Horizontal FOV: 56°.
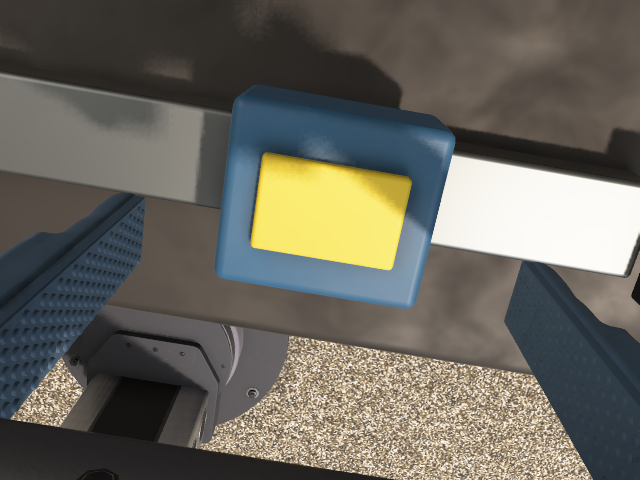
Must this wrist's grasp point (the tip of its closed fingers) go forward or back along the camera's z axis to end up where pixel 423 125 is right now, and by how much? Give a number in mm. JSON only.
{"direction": "forward", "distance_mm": 31}

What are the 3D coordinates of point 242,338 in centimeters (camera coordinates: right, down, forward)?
(-15.5, 19.7, 120.1)

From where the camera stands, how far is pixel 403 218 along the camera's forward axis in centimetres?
24.2

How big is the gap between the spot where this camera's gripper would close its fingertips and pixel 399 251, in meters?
0.054

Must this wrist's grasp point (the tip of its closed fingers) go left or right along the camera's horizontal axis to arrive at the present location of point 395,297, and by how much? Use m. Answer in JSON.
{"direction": "right", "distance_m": 0.029}

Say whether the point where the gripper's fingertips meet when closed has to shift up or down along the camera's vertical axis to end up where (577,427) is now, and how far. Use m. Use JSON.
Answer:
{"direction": "down", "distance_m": 0.040}

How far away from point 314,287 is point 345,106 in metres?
0.078

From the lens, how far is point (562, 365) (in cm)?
16.3

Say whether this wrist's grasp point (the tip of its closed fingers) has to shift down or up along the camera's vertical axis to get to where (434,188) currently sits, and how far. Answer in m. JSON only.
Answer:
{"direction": "up", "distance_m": 0.028}

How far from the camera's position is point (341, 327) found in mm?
357

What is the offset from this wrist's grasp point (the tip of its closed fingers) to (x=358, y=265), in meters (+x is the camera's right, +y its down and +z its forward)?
(0.013, 0.004, 0.047)

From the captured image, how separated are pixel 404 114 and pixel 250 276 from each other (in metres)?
0.097

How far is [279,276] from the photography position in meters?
0.258

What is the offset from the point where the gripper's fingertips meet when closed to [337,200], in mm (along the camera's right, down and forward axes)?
(4, -23, 31)

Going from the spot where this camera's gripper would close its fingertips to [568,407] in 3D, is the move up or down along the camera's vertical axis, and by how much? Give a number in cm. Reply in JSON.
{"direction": "down", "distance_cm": 3.6}

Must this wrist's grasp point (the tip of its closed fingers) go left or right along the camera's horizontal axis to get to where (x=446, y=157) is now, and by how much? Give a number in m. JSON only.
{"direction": "right", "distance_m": 0.047}

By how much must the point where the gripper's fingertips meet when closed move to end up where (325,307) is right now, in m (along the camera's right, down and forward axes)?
(0.000, 0.032, 0.145)

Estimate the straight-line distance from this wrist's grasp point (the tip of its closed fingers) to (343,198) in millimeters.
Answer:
39

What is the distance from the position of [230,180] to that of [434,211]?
8.4 cm

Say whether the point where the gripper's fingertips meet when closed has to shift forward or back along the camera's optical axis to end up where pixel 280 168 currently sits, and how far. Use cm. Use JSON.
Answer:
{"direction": "forward", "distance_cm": 2.8}
